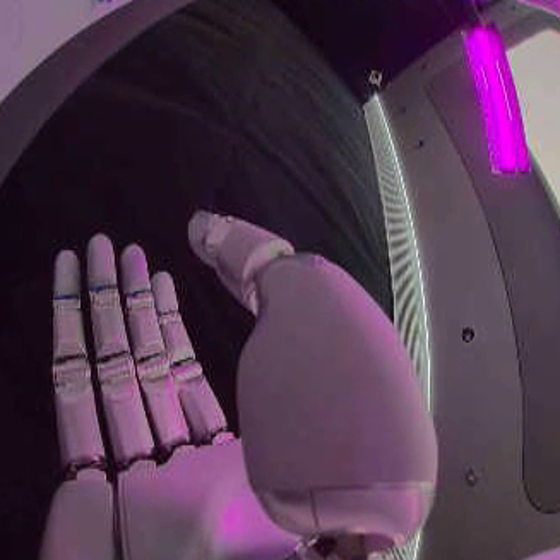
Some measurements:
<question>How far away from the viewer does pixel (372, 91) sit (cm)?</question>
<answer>It's roughly 244.0 cm from the lens.</answer>
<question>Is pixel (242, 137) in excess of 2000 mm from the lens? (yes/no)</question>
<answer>no</answer>
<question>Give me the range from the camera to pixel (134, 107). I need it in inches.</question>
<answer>It's 22.9 in away.</answer>
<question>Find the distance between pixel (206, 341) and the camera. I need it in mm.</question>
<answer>Somewhere near 573 mm.</answer>
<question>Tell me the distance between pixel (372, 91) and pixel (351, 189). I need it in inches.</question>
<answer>About 72.0 in, straight-line.</answer>
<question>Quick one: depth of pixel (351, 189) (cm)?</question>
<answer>It's roughly 144.8 cm from the lens.</answer>
